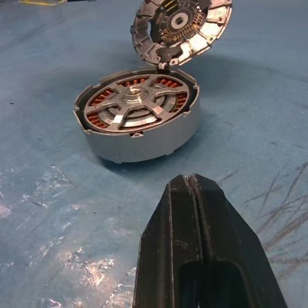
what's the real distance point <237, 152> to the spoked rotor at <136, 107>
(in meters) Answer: 0.081 meters
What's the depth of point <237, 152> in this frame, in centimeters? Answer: 18.4 centimeters
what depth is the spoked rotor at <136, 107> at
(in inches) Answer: 7.4 inches
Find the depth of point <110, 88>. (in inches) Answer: 8.4 inches
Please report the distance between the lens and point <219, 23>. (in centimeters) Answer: 20.3 centimeters
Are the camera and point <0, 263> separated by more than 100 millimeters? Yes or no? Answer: yes
